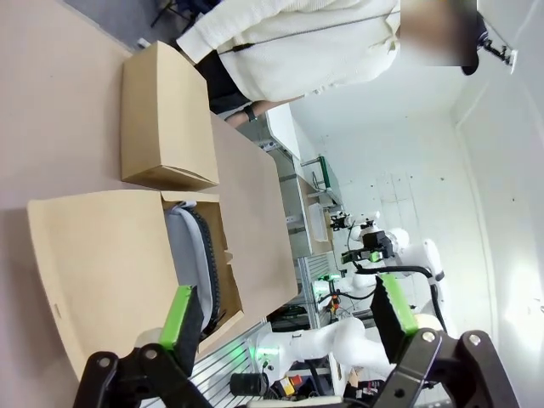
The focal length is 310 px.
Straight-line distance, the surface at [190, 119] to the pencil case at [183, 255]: 0.24 meters.
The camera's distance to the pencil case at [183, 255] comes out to 0.45 meters.
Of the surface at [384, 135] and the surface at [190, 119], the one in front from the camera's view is the surface at [190, 119].
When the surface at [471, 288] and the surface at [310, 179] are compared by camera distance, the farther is the surface at [471, 288].
